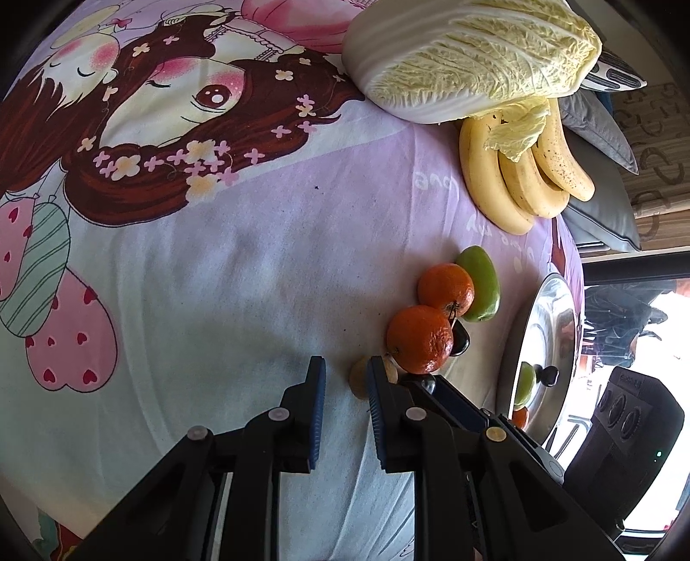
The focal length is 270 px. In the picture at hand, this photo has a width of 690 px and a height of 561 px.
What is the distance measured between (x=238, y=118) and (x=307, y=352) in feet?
0.450

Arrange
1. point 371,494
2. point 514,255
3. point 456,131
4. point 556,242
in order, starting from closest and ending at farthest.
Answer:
point 371,494
point 456,131
point 514,255
point 556,242

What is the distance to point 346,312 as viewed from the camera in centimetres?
14.5

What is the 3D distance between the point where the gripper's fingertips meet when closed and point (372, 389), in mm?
30

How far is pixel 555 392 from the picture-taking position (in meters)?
0.287

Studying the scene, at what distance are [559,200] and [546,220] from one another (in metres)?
0.145

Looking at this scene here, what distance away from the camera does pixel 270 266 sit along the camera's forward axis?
0.127 m

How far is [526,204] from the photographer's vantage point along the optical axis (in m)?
0.194

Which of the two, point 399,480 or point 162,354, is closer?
point 162,354

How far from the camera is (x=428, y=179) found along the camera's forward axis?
0.177 metres

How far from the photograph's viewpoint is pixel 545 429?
0.263 metres

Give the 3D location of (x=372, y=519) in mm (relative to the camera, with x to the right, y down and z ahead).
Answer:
(21, 167, 145)

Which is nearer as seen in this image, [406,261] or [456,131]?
[406,261]

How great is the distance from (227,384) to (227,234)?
0.072 metres

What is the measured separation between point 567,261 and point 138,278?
0.582 m

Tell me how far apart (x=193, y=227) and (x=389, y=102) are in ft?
0.502

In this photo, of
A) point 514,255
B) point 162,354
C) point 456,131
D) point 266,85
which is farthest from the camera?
point 514,255

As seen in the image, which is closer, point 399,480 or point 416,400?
point 416,400

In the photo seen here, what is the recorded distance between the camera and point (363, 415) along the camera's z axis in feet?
0.484

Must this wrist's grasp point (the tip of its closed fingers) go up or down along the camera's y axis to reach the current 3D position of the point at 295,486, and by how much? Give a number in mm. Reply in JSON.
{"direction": "down", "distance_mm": 76}

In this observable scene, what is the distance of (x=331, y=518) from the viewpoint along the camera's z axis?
13.1cm

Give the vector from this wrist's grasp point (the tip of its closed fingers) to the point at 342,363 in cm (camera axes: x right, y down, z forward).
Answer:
(0.0, 0.2, 1.2)

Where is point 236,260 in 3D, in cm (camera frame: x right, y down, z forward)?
(-5.2, -1.8, 11.9)

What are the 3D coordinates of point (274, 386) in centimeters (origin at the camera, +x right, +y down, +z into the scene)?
(-3.5, 4.5, 12.4)

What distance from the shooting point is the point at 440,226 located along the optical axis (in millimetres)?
181

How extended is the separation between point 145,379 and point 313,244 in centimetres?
11.0

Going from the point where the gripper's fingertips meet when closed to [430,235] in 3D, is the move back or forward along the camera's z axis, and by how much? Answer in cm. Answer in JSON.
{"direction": "forward", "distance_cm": 4.5}
